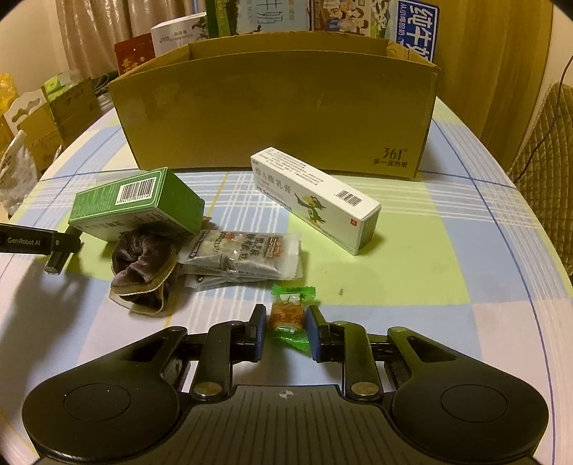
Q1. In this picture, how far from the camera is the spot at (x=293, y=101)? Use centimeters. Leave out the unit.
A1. 21.3

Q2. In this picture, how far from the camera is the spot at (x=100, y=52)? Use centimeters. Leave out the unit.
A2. 104.5

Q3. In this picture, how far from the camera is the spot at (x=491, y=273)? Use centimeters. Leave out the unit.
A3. 18.0

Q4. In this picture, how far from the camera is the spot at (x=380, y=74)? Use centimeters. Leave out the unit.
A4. 18.0

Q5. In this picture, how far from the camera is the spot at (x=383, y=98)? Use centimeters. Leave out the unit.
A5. 19.8

